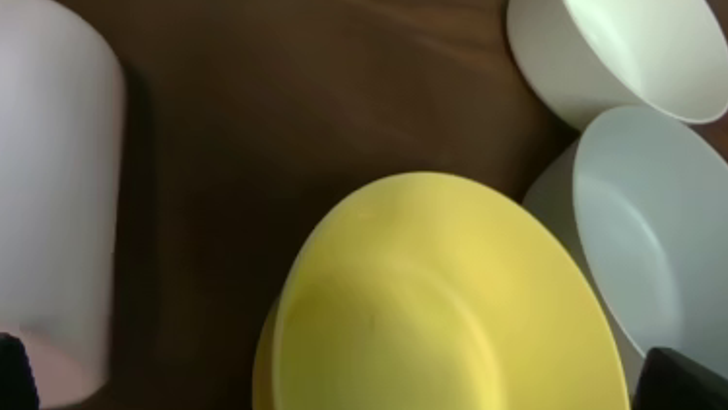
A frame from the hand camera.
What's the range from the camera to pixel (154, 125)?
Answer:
8.0 in
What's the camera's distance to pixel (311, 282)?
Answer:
8.2 in
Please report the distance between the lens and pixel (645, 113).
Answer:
10.4 in
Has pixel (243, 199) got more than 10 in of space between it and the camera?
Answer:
no
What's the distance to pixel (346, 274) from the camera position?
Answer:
8.6 in
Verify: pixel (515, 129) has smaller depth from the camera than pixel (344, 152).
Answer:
no
